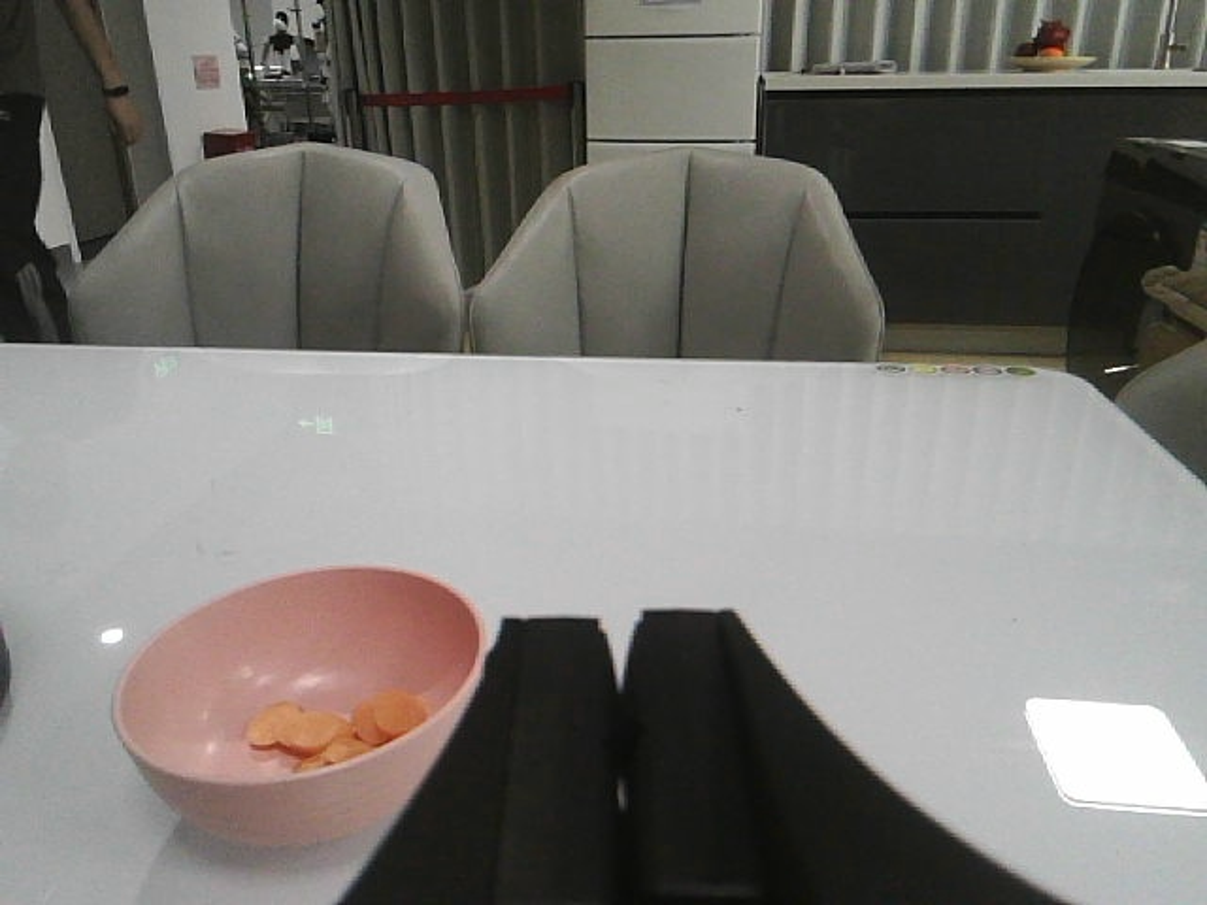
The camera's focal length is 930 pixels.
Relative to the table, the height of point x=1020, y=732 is 0 cm.
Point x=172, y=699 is 4 cm above the table.
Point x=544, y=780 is 21 cm above the table.
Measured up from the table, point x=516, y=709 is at 21 cm.
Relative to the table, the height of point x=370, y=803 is 4 cm.
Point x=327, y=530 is 0 cm above the table.
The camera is 27 cm above the table.
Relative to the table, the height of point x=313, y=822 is 4 cm.
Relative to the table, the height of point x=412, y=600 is 5 cm.
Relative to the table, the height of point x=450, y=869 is 21 cm.
